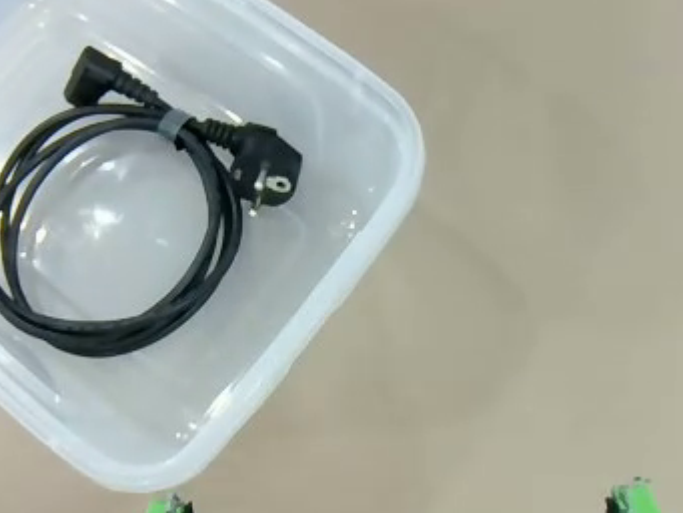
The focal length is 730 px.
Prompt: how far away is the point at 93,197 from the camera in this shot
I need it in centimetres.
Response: Roughly 41.1 centimeters

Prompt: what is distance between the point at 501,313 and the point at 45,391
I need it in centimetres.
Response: Roughly 24.7 centimeters

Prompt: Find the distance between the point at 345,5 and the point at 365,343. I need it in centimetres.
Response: Roughly 22.5 centimeters

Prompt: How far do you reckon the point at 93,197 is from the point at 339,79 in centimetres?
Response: Roughly 17.7 centimeters

